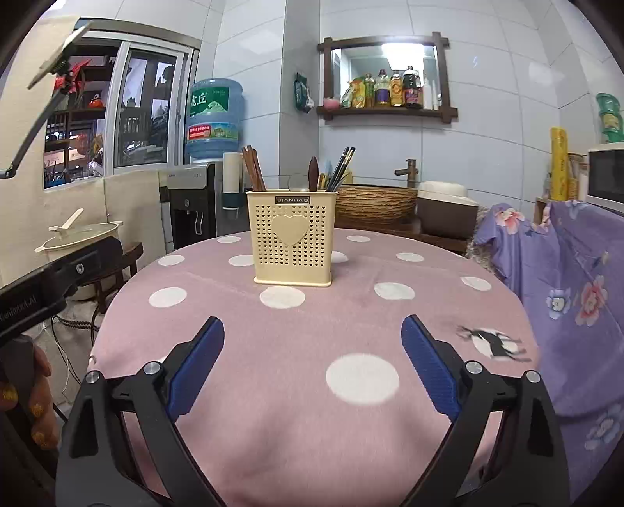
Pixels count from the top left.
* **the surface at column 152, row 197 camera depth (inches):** 37
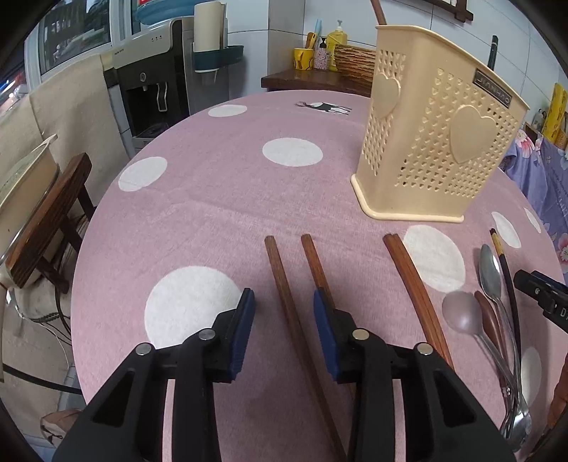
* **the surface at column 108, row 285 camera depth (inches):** 5
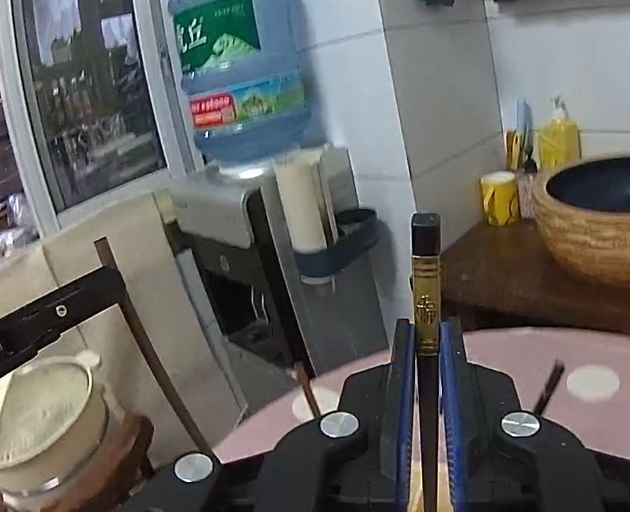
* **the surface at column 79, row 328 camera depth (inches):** 39
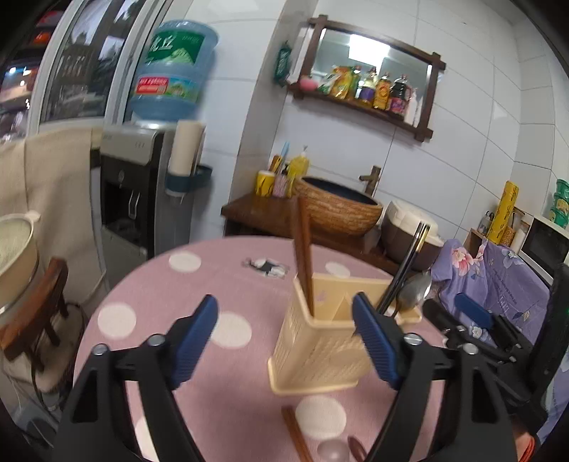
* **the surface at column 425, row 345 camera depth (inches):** 3
